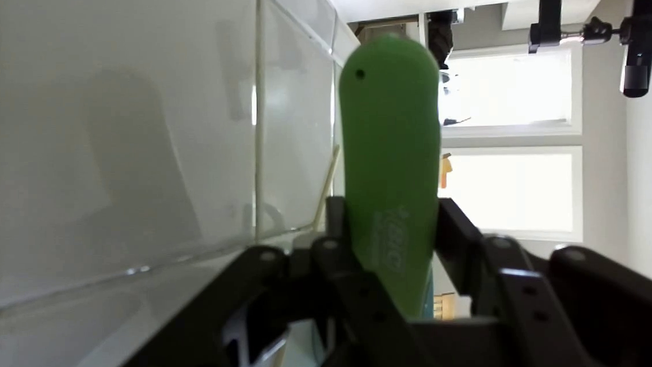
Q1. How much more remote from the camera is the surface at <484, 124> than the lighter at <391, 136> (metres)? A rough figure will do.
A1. 4.80 m

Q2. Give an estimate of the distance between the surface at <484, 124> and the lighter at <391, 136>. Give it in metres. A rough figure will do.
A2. 5.17 m

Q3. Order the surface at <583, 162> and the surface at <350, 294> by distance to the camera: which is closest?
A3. the surface at <350, 294>

